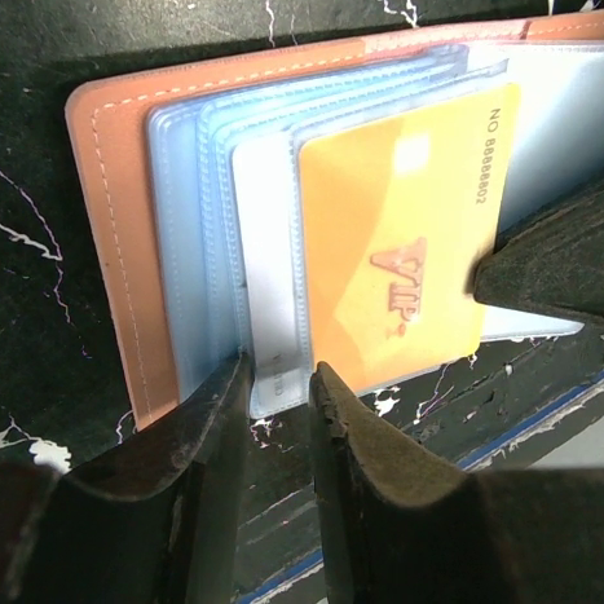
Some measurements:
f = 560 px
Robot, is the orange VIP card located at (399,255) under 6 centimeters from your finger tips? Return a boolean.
true

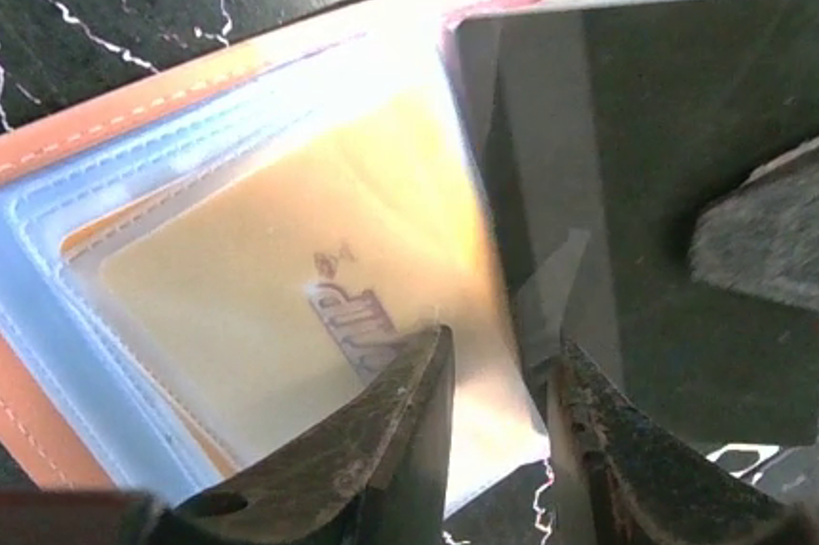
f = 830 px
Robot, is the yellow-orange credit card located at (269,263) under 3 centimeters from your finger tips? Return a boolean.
false

